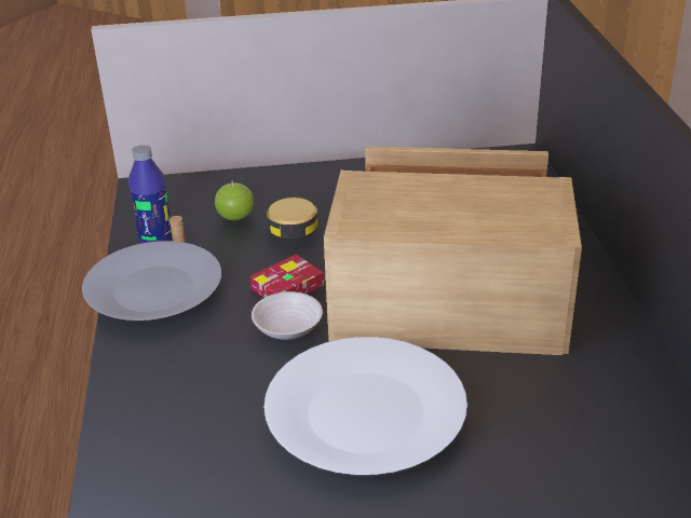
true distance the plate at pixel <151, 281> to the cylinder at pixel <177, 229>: 0.11 m.
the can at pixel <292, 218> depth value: 1.61 m.
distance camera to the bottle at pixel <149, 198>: 1.56 m.
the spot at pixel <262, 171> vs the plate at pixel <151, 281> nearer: The plate at pixel <151, 281>.
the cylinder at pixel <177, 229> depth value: 1.58 m.
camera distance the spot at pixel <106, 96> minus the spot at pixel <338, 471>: 0.65 m.
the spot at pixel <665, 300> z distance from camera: 1.35 m.
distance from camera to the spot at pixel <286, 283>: 1.47 m.
